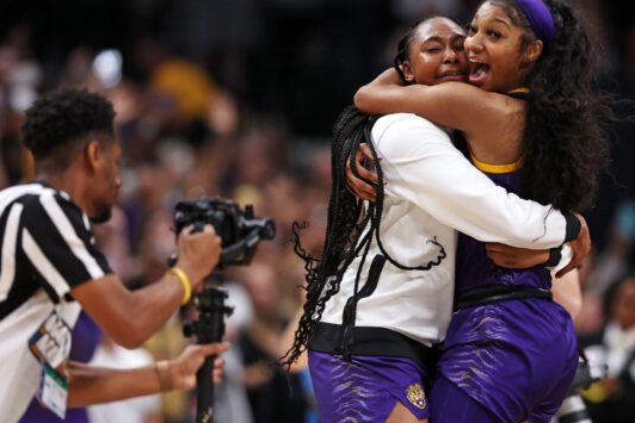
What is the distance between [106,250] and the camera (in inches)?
631

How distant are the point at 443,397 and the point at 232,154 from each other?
1567cm

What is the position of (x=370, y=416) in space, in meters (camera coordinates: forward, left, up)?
(8.60, -0.16, -0.60)

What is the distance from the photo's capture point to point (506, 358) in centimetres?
868

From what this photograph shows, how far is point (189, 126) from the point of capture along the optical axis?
2477 centimetres

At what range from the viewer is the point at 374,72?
2610cm

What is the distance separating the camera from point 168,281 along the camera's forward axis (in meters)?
10.5

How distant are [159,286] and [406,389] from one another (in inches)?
78.5

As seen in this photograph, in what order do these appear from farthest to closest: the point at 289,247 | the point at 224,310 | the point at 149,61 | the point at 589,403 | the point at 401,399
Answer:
the point at 149,61 > the point at 289,247 > the point at 589,403 > the point at 224,310 > the point at 401,399

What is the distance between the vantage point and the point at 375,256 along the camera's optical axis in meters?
8.94

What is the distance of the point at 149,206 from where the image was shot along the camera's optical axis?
21.1m

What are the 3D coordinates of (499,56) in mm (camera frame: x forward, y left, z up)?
(8874, -552, 470)

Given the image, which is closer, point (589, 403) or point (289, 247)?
point (589, 403)

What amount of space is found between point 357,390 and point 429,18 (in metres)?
1.38

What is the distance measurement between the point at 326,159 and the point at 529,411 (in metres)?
16.8

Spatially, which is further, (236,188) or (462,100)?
(236,188)

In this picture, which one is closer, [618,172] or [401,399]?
[401,399]

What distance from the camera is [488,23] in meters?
8.90

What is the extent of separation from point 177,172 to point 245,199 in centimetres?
57

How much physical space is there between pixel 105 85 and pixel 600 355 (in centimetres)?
595

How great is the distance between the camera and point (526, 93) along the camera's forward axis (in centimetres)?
894

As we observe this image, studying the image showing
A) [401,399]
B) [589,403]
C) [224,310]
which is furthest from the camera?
[589,403]

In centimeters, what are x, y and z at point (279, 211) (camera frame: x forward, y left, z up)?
(2277, 29, 0)
